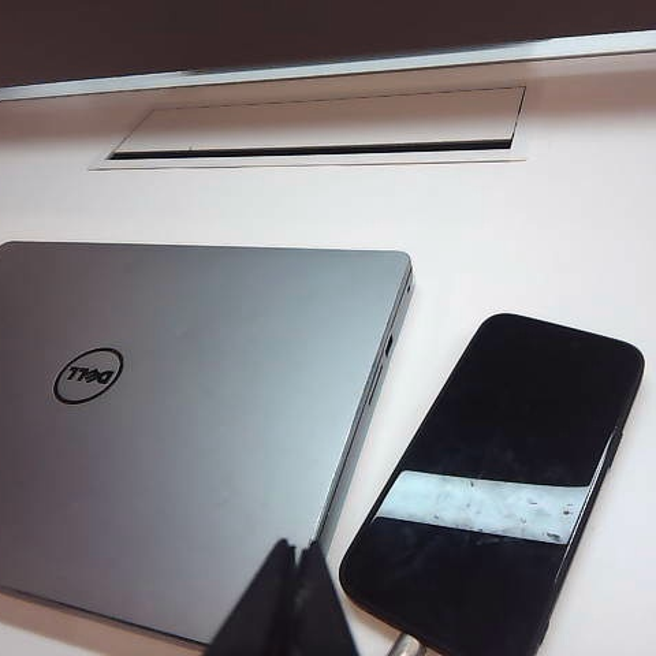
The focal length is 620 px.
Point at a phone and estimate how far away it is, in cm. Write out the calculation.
Position in the image: (458, 556)
Endpoints: (408, 448), (586, 518)
Span in the image = √((586 − 408)² + (518 − 448)²) = 191 px
Physical span ≈ 7.9 cm
Depth = focal length × physical span ÷ span in the image = 620 × 7.9 ÷ 191 = 25.6 cm
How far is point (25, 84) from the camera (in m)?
0.725
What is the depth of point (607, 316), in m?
0.330
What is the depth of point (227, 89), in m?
0.647
